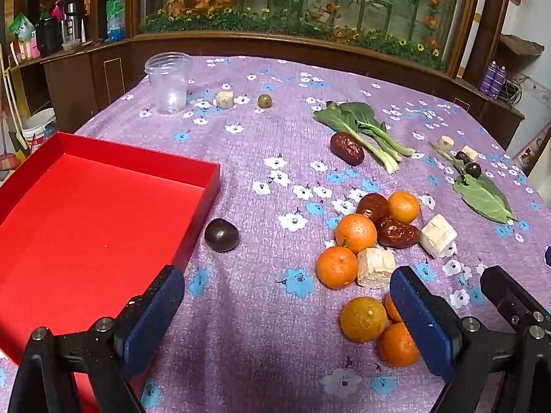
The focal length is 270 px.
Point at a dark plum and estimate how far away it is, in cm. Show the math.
Position in the image: (222, 234)
Opposite edges: (208, 224), (235, 247)
Span in pixels = sqrt((235 - 208)^2 + (247 - 224)^2) = 35 px
True span ≈ 2.9 cm
Depth = focal length * true span / span in pixels = 270 * 2.9 / 35 = 22.4 cm
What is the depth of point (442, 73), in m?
1.22
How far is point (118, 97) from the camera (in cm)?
122.9
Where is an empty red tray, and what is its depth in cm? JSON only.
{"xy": [73, 221], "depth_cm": 19.4}
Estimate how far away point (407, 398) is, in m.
0.13
